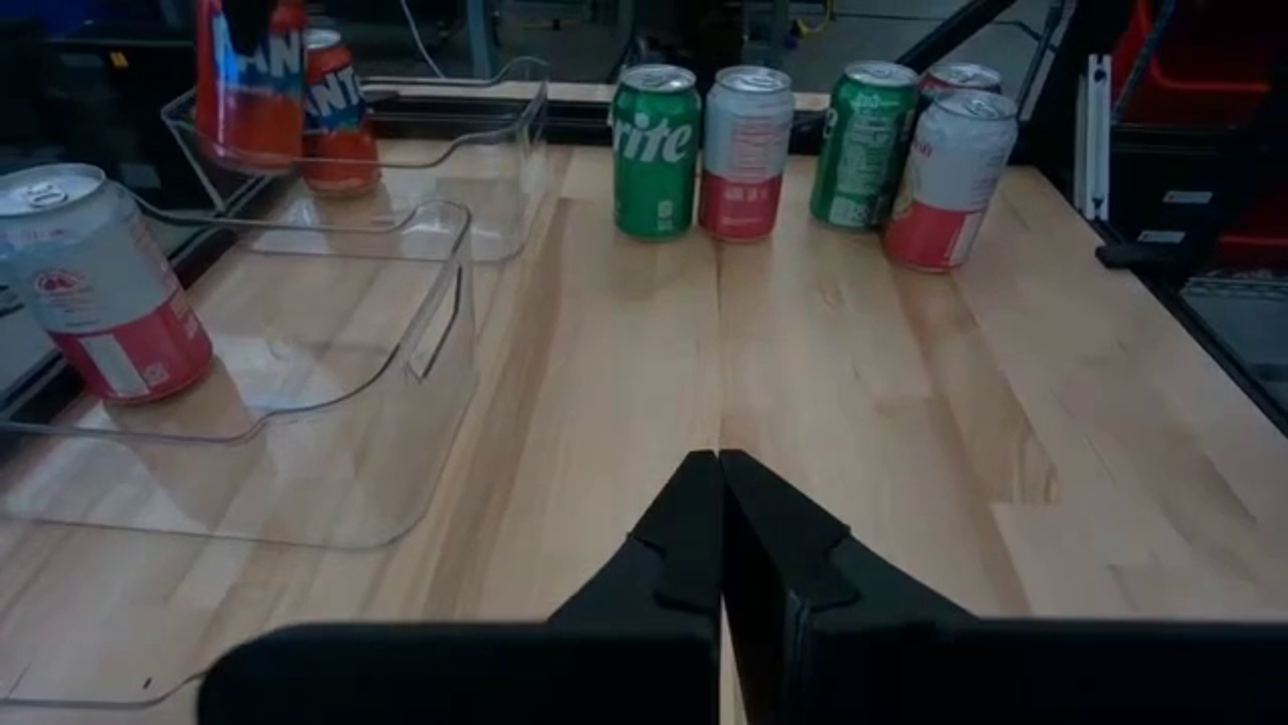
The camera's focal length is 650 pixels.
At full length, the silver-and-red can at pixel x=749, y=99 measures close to 12.9 cm.
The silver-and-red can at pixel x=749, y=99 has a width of 6.1 cm.
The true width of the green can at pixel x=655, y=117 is 6.2 cm.
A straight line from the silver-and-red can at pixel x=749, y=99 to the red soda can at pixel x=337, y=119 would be 33.2 cm long.
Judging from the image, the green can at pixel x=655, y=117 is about 12.8 cm long.
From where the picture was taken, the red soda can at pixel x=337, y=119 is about 52.6 cm away.
